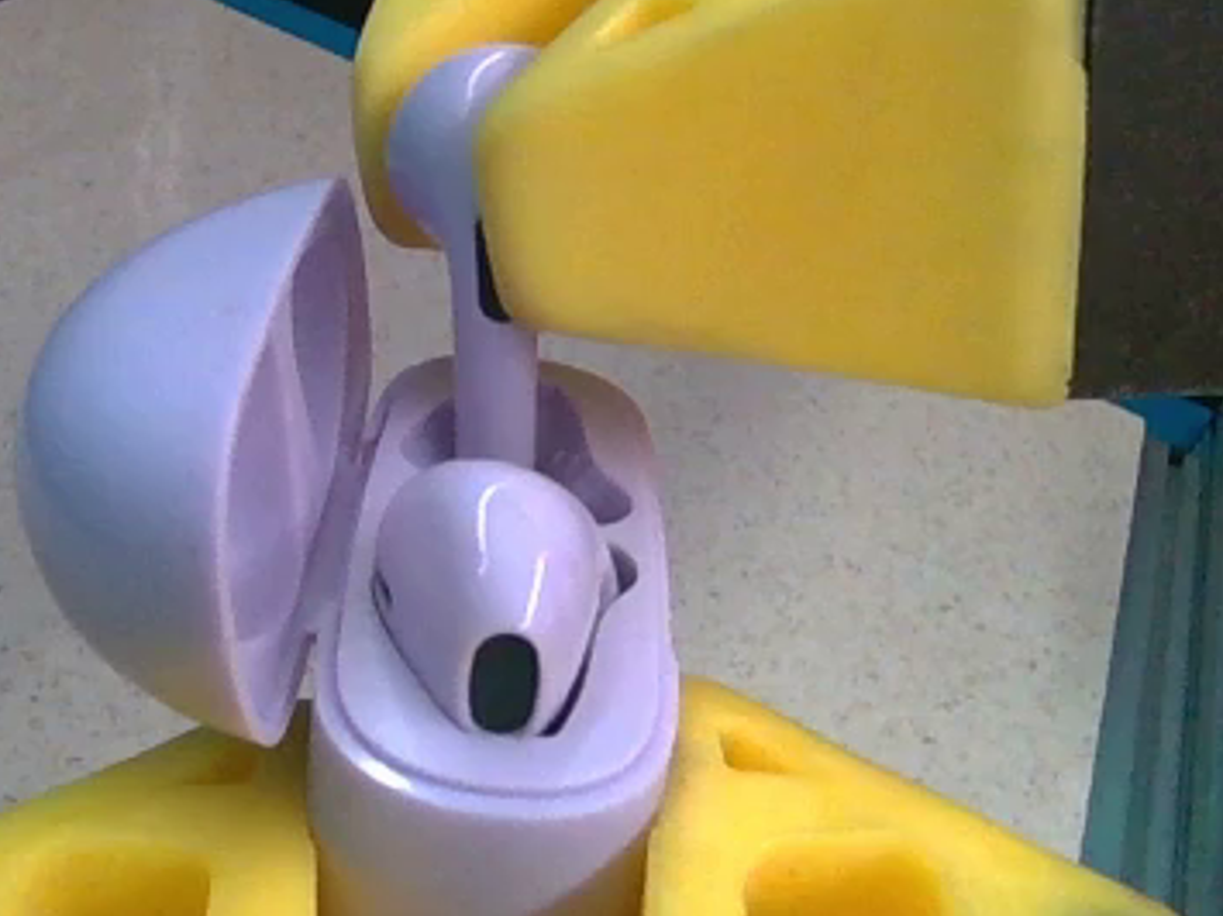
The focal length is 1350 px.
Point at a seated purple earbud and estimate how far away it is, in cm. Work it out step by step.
Position in the image: (494, 563)
Endpoints: (444, 712), (524, 470)
Size in the image = sqrt((524 - 444)^2 + (712 - 470)^2) = 255 px
True size ≈ 1.3 cm
Depth = focal length * true size / size in the image = 1350 * 1.3 / 255 = 6.9 cm
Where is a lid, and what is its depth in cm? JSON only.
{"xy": [194, 411], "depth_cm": 6.7}
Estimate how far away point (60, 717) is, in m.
0.421
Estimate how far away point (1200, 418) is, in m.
0.738
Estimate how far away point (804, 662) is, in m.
0.510
